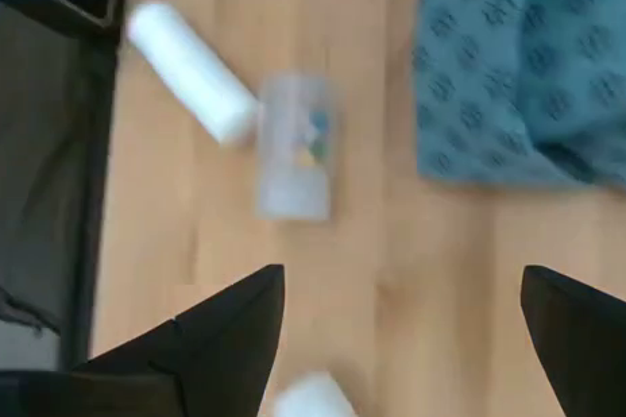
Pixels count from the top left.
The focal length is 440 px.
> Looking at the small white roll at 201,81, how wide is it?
~1.1 in
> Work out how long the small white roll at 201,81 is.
~3.3 in
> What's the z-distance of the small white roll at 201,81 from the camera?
~8.1 in
